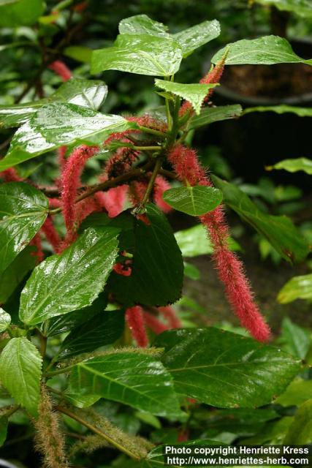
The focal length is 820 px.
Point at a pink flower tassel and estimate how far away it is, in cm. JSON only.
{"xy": [221, 248], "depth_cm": 92.5}
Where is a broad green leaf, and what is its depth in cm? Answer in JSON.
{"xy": [224, 366], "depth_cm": 91.8}
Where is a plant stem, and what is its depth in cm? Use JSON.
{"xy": [98, 432], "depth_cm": 89.1}
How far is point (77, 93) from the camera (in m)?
1.053
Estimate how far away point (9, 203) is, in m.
0.960
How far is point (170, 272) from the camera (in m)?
0.980
